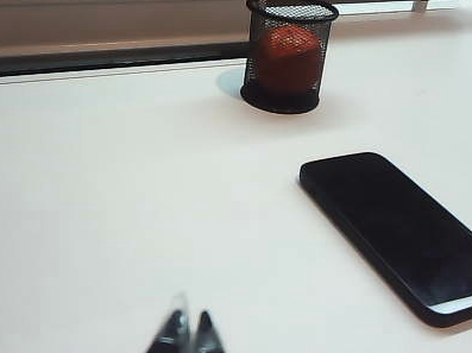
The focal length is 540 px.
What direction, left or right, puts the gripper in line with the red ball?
right
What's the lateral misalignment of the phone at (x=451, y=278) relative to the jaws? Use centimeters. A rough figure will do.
14 to the right
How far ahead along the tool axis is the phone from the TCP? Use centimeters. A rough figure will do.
18
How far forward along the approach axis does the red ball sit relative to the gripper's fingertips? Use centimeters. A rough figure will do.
42
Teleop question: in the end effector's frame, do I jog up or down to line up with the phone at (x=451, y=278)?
down
